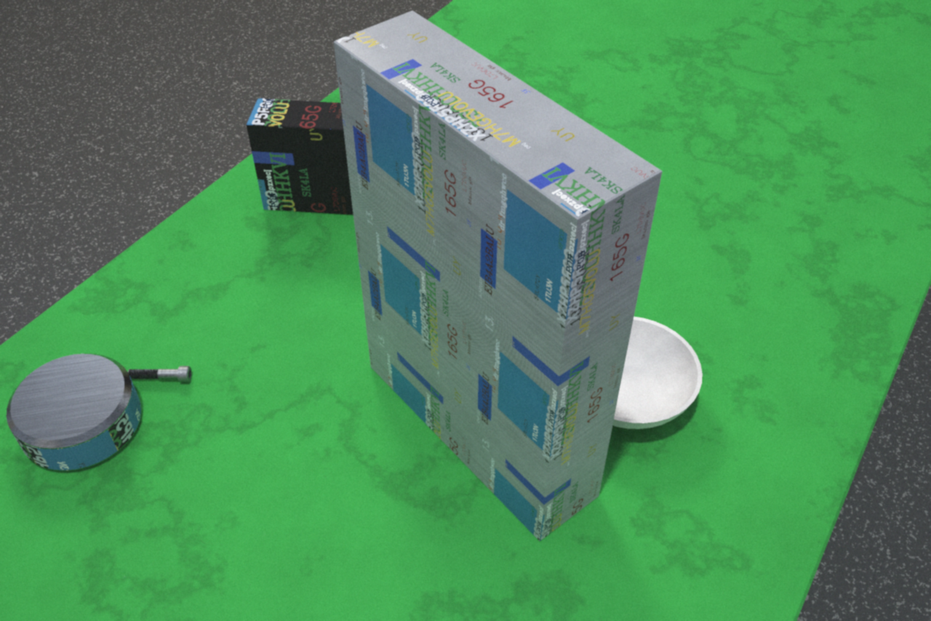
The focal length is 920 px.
The bolt at (163, 374) is less than 50 inches from camera, true?
yes
Along the viewing direction, how far away is the can at (74, 411) (inches)?
25.0
What is the distance between the box at (493, 260) and the can at (74, 411), measured point to point (inches)?
13.3
Quick one: depth of the box at (493, 260) (inches)?
18.8
The surface at (595, 322) — depth (inches)?
18.6
Which is nearer to us in this shot, the surface at (487, 449) or the surface at (306, 294)?
surface at (487, 449)
ok so the surface at (433, 37) and the surface at (240, 107), which one is further away from the camera in this shot
surface at (240, 107)
